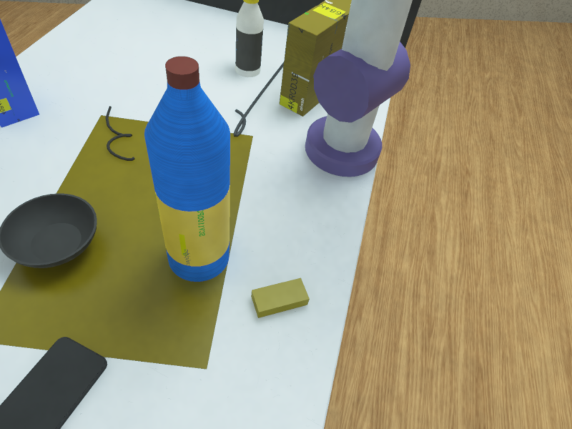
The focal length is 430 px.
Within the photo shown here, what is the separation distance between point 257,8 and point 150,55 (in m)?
0.27

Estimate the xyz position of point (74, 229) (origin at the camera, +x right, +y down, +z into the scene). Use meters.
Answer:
(-0.311, 0.023, 0.631)

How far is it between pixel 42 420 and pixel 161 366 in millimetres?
133

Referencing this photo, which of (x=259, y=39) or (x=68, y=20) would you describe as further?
(x=68, y=20)

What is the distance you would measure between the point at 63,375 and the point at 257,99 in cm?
59.9

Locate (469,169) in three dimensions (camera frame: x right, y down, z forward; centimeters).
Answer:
(89.2, -21.7, 209.5)

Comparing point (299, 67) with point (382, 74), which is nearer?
point (382, 74)

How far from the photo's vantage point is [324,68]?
652 mm

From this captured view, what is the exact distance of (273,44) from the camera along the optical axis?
1024mm

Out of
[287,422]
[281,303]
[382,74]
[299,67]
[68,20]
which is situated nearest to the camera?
[287,422]

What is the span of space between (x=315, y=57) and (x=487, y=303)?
1.27m

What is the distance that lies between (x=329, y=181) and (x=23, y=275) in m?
0.48

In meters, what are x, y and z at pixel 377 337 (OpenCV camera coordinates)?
(0.315, 0.426, 1.489)

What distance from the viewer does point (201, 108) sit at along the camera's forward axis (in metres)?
0.41

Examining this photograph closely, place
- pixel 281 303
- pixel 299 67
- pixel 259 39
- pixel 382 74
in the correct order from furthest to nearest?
pixel 259 39 → pixel 299 67 → pixel 382 74 → pixel 281 303

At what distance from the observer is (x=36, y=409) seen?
474 mm

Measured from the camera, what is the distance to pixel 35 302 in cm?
55.9

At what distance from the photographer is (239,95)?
2.902 ft

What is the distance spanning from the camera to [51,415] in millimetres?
472

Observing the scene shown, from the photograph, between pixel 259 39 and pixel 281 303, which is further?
pixel 259 39

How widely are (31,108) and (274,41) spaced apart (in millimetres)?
549

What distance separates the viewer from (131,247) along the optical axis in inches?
24.71

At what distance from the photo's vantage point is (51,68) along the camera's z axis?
0.87 m
